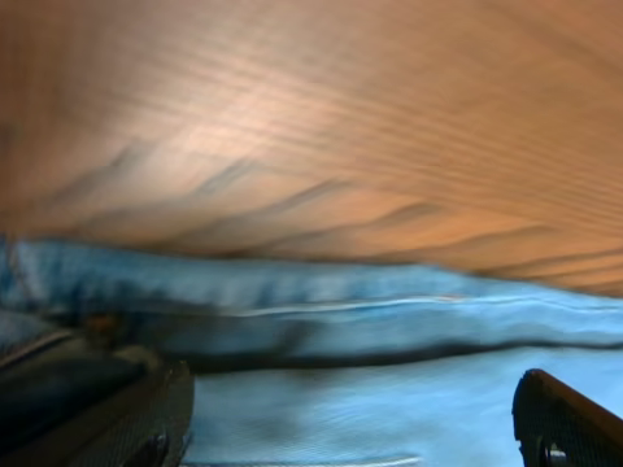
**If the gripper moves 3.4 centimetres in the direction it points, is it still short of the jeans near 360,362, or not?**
Yes.

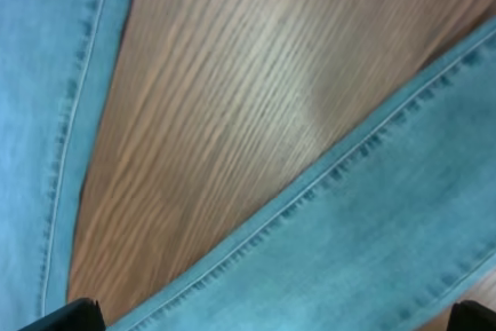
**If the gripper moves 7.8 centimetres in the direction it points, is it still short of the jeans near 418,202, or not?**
Yes.

